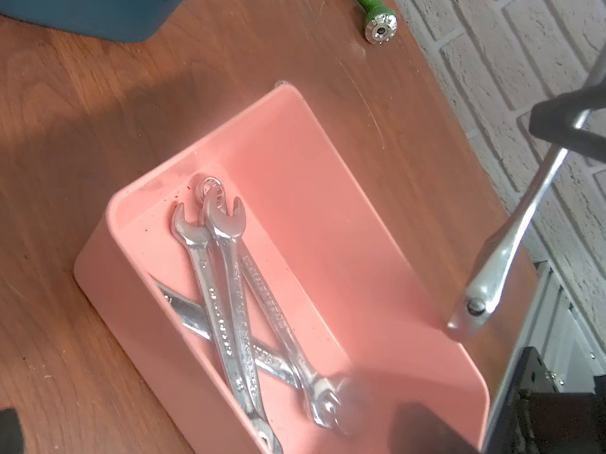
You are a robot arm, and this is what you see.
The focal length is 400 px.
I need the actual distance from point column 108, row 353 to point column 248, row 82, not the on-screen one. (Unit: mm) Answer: approximately 237 mm
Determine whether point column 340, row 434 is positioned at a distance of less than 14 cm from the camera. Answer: no
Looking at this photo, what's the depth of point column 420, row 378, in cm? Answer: approximately 31.4 cm
